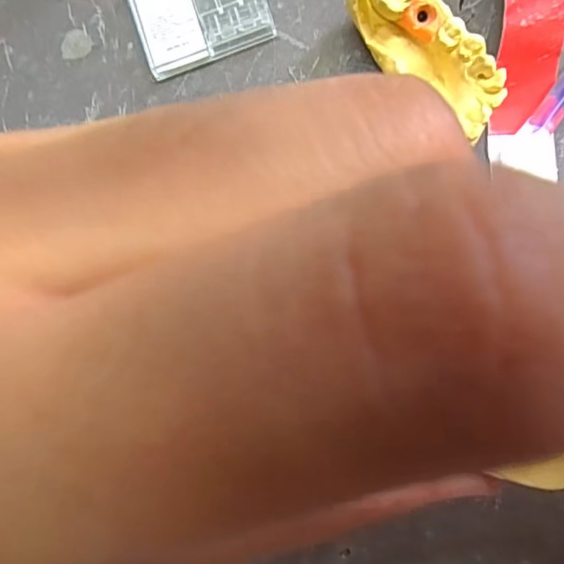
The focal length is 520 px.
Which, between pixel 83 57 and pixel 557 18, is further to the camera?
pixel 83 57

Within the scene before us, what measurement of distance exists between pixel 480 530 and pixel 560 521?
26mm

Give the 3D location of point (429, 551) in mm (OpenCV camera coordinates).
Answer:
(49, 90, 171)

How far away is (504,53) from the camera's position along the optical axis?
16.1 centimetres

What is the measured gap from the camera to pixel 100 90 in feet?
0.597

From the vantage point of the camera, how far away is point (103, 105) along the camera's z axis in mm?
182

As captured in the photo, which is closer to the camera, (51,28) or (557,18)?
(557,18)

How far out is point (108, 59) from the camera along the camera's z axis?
0.183m

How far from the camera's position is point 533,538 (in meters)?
0.169

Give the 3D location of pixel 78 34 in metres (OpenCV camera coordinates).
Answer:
(-0.072, -0.087, 0.183)

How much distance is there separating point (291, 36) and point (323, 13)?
13 millimetres

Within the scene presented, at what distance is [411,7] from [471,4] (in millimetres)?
32

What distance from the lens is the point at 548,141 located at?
16.8 centimetres

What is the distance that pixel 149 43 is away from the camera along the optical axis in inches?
6.96

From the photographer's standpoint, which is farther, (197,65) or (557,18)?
(197,65)

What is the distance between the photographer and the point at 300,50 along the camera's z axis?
0.177 metres

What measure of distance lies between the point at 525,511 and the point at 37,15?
238 millimetres

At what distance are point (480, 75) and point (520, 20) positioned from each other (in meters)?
0.028

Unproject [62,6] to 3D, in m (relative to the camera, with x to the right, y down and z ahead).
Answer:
(-0.077, -0.096, 0.183)

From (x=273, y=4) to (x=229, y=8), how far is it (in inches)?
0.61

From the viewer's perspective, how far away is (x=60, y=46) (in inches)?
7.23
